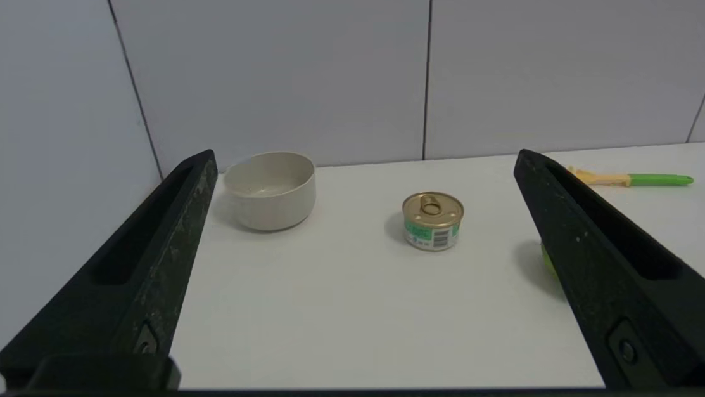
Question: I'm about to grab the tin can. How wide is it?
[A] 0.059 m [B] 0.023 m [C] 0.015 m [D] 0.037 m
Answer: A

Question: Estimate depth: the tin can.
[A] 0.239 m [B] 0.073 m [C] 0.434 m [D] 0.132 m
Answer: C

